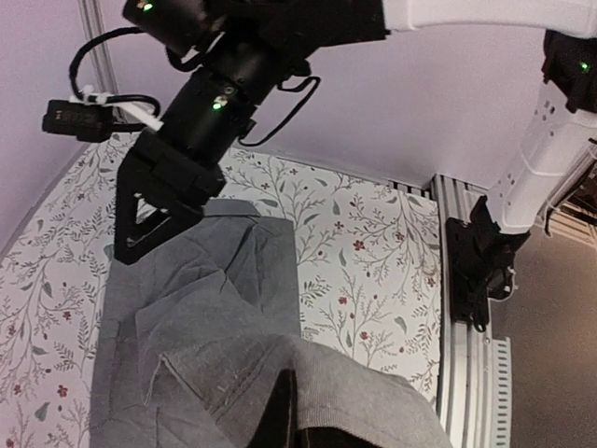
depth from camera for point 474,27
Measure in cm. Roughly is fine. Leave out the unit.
37

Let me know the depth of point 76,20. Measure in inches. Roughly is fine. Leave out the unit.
17

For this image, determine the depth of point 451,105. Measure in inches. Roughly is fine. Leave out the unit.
19

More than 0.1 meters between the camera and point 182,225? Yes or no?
yes

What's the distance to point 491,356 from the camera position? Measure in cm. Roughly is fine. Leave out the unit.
39

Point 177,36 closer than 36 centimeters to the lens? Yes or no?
yes

